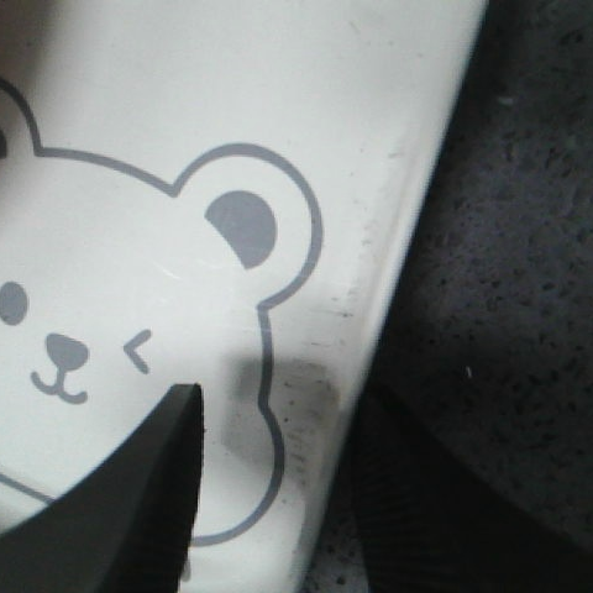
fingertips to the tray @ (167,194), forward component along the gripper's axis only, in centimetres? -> about 2.9 centimetres
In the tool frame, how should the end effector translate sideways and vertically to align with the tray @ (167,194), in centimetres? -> 2.4 centimetres left, then 4.0 centimetres up
